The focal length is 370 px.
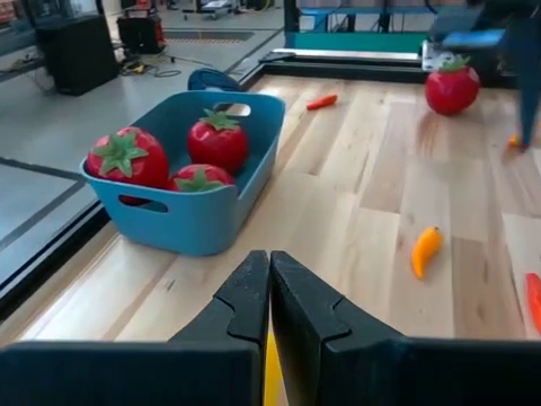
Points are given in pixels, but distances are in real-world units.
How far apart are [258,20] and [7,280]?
5791mm

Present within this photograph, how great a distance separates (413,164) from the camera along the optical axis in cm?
44.2

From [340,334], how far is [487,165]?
0.445 m

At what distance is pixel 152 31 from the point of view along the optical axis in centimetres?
422.0

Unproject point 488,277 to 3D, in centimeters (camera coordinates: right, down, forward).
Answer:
(17.0, 5.9, 30.0)

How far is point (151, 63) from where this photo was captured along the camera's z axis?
13.278 feet

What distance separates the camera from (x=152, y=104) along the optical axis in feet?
10.190

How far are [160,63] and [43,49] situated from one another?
1201 millimetres

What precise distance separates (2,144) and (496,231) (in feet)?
10.432

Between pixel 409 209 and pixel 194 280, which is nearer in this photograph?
pixel 194 280

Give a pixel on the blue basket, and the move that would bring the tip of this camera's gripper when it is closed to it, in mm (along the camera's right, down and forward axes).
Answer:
(202, 203), offset (-52, -19, 161)

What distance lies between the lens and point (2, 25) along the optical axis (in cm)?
332.8

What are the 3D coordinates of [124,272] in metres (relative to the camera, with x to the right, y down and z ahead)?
(-0.128, 0.061, 0.309)

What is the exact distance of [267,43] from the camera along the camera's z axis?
4498 mm

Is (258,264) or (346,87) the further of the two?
(346,87)

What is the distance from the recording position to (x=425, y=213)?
0.367 meters

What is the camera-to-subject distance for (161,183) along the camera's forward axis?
1.013 feet

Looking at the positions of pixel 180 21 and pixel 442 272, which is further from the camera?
pixel 180 21
